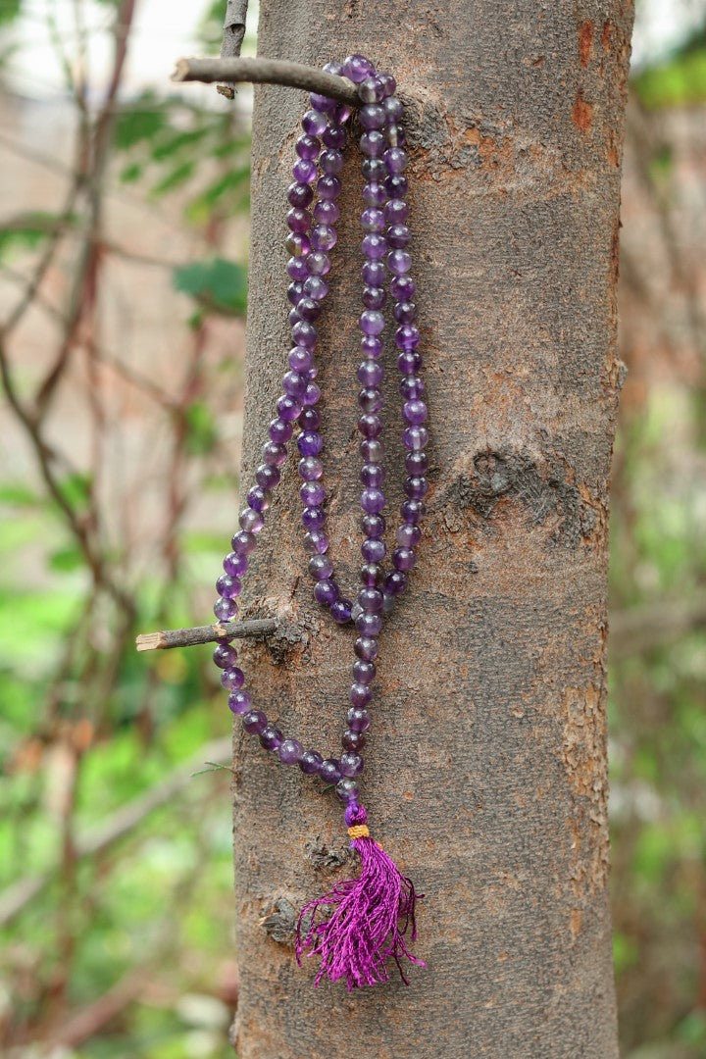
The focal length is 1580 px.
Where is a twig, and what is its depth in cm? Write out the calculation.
Pixel: (267, 75)
Edge pixels: (177, 65), (354, 86)
Size in the image = √((354 - 177)² + (86 - 65)²) = 178 px
Actual size ≈ 4.9 cm
Depth = focal length · actual size / size in the image = 1580 · 4.9 / 178 = 43.5 cm
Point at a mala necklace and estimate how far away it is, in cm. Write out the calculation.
Pixel: (309, 265)
Edge pixels: (341, 977), (354, 55)
Size in the image = √((354 - 341)² + (977 - 55)²) = 922 px
Actual size ≈ 28.6 cm
Depth = focal length · actual size / size in the image = 1580 · 28.6 / 922 = 49.0 cm
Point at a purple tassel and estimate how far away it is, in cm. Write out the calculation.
Pixel: (362, 917)
Edge pixels: (349, 989), (364, 809)
Size in the image = √((364 - 349)² + (989 - 809)²) = 181 px
Actual size ≈ 5.5 cm
Depth = focal length · actual size / size in the image = 1580 · 5.5 / 181 = 48.0 cm
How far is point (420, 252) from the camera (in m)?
0.497
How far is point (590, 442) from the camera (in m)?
0.515
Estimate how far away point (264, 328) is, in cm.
52.4
